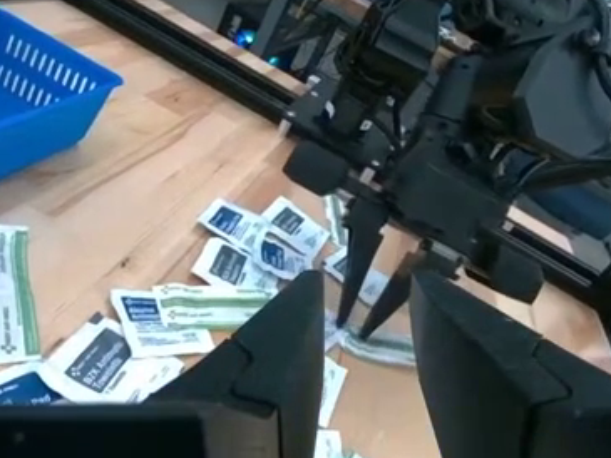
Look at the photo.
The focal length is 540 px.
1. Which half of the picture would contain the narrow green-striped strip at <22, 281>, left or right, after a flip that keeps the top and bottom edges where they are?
right
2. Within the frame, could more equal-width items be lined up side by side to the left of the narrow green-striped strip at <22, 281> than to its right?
no
